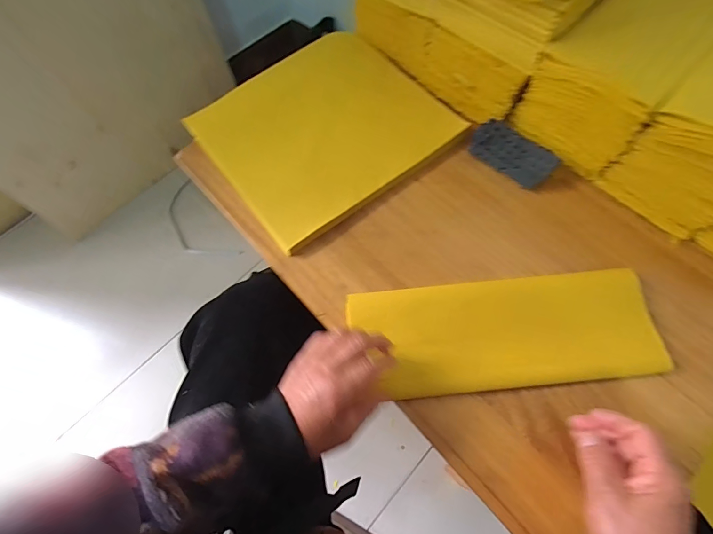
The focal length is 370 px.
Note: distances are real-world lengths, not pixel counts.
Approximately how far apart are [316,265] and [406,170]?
7.05 inches

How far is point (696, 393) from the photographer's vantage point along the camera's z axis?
1.187 feet

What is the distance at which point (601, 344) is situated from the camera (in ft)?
1.250

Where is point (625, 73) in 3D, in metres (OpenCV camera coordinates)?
(0.280, -0.202, 0.385)

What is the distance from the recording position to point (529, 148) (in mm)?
477

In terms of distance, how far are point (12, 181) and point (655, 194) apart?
3.964 feet

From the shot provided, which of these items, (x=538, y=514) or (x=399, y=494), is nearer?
(x=538, y=514)

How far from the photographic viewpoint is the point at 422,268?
1.432 ft

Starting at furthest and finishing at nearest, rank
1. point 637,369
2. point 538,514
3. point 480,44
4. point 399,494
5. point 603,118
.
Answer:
point 399,494
point 480,44
point 603,118
point 637,369
point 538,514

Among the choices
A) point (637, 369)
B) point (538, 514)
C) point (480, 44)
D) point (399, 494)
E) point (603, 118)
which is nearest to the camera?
point (538, 514)

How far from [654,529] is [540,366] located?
153 millimetres

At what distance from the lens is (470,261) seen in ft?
1.429

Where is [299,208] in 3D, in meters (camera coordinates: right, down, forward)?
(-0.071, -0.072, 0.459)

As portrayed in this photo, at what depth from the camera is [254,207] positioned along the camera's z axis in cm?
46.8

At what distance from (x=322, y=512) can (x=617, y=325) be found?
0.373 metres

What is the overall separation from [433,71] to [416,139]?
10.7 centimetres

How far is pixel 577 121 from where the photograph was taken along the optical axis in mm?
431

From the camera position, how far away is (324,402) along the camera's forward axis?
0.300m

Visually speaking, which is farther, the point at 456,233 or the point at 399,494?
the point at 399,494

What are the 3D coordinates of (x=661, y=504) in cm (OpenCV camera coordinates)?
(20.5, 16.0, 24.9)

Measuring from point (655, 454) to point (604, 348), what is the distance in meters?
0.128

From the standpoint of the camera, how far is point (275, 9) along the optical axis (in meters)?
1.099

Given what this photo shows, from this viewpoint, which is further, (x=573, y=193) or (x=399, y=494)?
(x=399, y=494)
